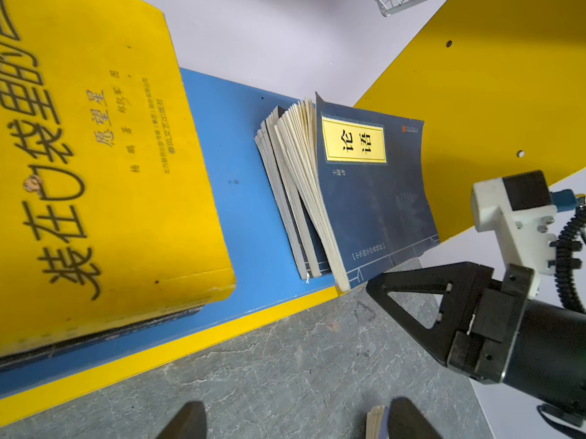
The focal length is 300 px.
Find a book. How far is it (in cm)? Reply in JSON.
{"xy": [346, 153], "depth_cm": 24.0}
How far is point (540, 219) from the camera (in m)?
0.213
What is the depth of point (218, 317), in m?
0.185
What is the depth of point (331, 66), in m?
0.488
